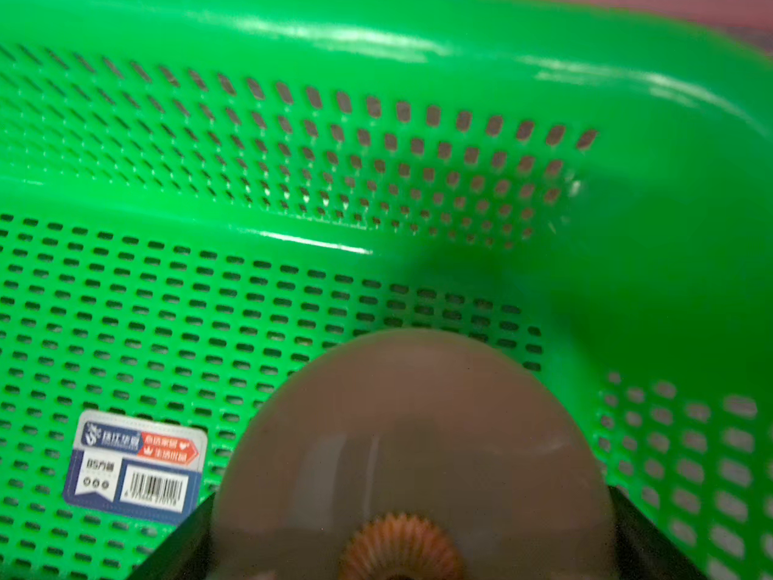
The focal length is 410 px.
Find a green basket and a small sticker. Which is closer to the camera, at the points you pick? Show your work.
Green basket: pixel (181, 166), depth ≈ 14.4 cm
Small sticker: pixel (136, 461), depth ≈ 16.6 cm
Depths: 14.4 < 16.6
Closer to the camera: green basket
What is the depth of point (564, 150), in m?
0.099
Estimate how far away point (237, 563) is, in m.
0.072
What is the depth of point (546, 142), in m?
0.099
